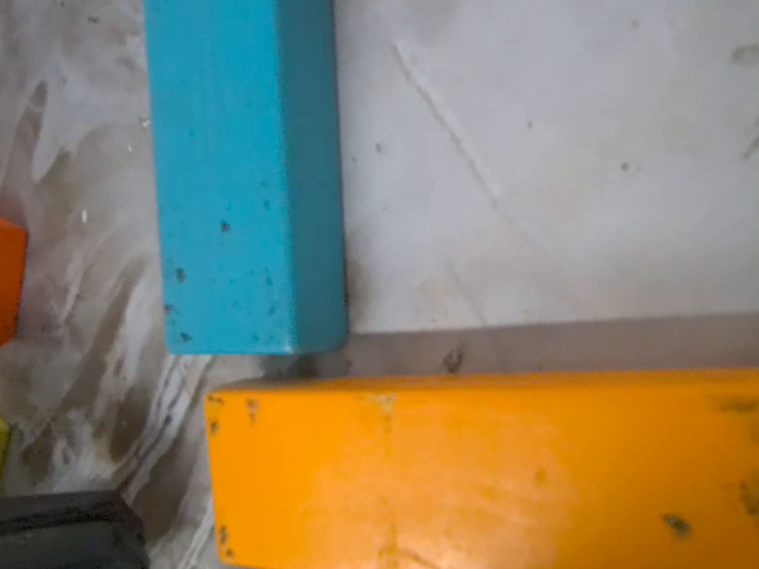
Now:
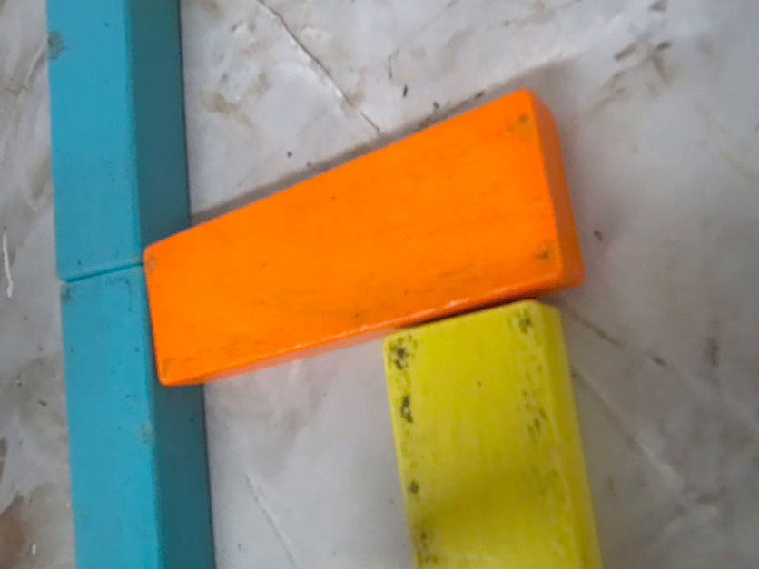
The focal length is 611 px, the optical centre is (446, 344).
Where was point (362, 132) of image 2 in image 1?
out of view
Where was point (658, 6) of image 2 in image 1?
out of view
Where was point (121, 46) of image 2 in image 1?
out of view
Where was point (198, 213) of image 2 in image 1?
out of view
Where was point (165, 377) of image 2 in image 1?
out of view
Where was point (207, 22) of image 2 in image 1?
out of view
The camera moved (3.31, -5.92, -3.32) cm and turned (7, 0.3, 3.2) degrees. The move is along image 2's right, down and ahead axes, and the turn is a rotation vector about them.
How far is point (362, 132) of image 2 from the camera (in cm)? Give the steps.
In image 1: out of view, so can't triangulate
Depth ≈ 12.3 cm
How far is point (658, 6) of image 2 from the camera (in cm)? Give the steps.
In image 1: out of view, so can't triangulate
Depth ≈ 9.8 cm
